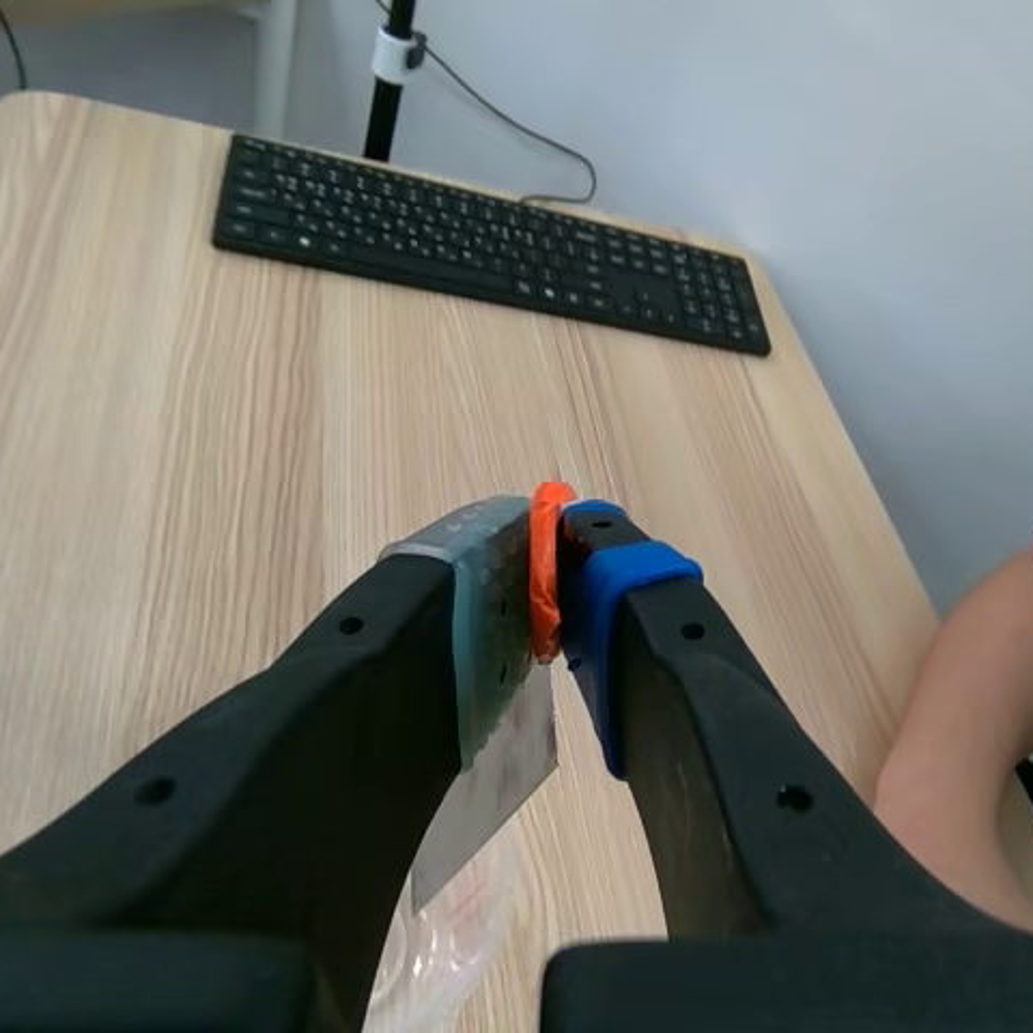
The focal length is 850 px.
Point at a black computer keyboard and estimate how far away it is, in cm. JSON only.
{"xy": [298, 205], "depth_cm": 57.0}
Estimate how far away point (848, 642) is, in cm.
52.2
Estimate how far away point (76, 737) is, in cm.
33.1
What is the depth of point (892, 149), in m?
0.682
